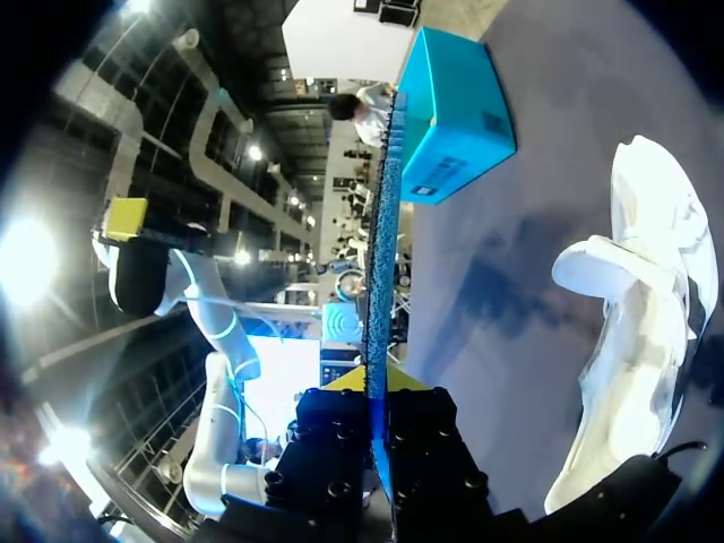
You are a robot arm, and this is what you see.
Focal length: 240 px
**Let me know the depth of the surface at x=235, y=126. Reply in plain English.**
4.923 meters or so.

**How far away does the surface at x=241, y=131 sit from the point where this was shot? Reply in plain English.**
It's 5.252 meters away.

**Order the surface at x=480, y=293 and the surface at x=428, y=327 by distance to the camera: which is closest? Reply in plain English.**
Going with the surface at x=480, y=293.

